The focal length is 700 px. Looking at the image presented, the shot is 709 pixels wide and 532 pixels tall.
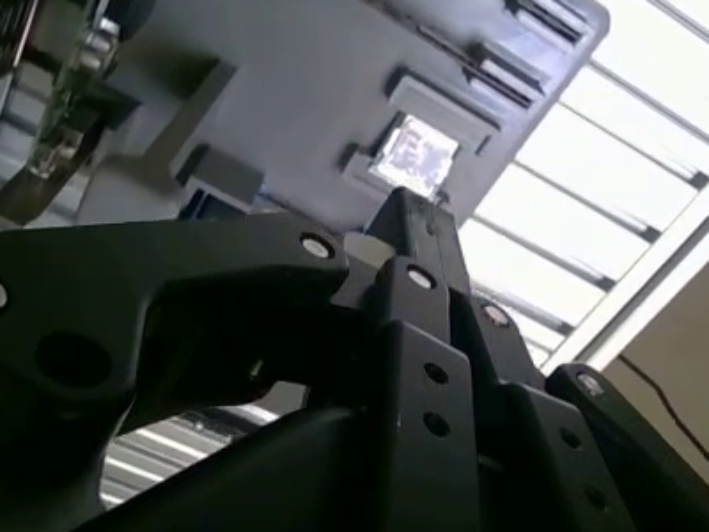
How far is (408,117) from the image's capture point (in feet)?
1.138

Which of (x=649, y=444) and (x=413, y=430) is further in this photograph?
(x=649, y=444)

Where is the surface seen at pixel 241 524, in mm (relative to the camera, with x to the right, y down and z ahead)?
(-11, 25, 68)

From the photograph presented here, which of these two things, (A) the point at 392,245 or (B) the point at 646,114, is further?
(B) the point at 646,114

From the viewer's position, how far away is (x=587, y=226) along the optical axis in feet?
1.274

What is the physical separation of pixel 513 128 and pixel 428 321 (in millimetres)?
266

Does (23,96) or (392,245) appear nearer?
(392,245)

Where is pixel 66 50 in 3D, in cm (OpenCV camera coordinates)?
(-14.3, -10.7, 35.1)

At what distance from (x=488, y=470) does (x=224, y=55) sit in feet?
0.949

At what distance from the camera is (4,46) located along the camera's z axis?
32.1cm

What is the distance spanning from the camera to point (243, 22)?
0.330m

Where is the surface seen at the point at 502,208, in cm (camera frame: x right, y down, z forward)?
(8.2, -3.2, 38.5)

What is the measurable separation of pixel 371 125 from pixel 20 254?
11.28 inches

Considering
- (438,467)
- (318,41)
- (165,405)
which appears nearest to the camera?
(438,467)

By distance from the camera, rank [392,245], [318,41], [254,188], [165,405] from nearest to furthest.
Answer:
[165,405]
[392,245]
[318,41]
[254,188]

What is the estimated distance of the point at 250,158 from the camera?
1.209 ft

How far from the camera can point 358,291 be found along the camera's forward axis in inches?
4.55

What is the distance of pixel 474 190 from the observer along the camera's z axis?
0.372m

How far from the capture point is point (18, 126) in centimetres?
37.5

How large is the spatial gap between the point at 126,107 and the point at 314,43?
10.0 cm

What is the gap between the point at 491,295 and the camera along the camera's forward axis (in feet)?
1.372

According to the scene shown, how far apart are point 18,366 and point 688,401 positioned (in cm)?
165.5

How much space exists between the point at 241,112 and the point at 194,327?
27.3 centimetres
